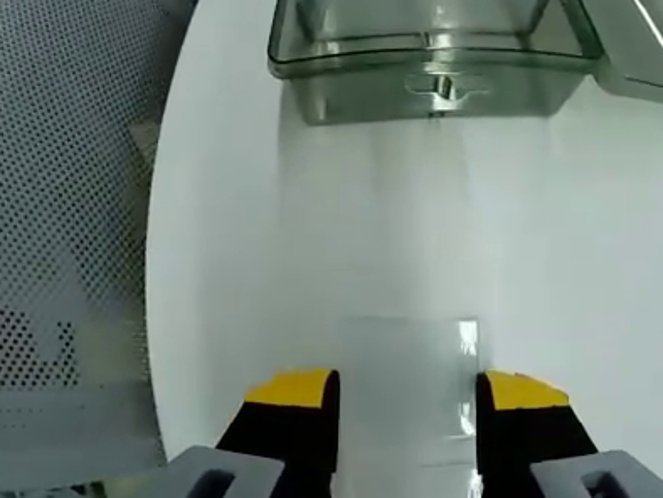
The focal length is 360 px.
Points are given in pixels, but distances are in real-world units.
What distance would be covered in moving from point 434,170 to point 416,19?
7.7 cm

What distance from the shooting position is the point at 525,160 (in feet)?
0.416

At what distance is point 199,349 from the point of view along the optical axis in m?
0.142

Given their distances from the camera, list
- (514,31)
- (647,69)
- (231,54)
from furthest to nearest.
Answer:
(231,54) → (514,31) → (647,69)

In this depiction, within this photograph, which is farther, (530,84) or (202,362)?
(202,362)

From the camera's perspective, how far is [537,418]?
2.76 inches

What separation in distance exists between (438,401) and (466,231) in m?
0.066

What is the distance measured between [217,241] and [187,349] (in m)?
0.049

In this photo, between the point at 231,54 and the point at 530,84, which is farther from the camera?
the point at 231,54

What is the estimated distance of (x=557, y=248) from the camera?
0.391ft

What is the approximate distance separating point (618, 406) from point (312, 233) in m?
0.149

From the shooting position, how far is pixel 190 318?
14.5cm

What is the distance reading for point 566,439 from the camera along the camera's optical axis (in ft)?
0.194

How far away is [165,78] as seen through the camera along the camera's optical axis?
0.617ft

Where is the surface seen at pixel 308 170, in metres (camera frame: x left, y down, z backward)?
(0.010, -0.032, -0.144)

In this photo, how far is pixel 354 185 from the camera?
0.457 ft

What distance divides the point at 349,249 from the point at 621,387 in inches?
5.11

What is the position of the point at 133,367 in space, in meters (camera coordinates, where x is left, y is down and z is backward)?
(0.100, 0.059, -0.150)

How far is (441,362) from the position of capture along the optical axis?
12.2 cm

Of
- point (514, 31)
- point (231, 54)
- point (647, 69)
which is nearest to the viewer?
point (647, 69)

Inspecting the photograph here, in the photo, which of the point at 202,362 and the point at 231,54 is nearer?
the point at 202,362

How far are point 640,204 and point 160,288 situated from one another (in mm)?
219

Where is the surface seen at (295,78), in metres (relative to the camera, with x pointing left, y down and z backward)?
(0.013, -0.053, -0.103)
